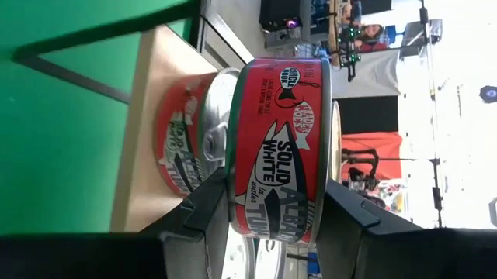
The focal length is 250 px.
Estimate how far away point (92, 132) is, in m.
0.259
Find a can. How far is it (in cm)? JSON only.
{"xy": [192, 118], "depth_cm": 12.8}
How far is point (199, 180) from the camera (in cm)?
13.3
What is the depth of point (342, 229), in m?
0.069
